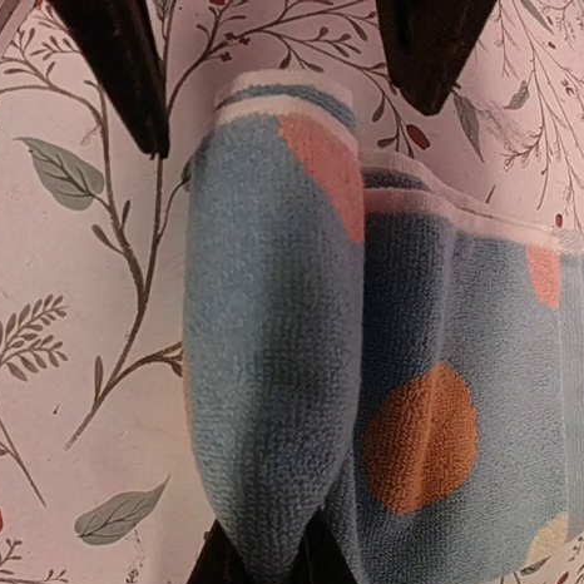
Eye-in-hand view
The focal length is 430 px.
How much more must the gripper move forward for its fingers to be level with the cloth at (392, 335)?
3 cm
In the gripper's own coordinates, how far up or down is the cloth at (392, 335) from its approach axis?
3 cm up
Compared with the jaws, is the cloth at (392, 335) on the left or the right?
right
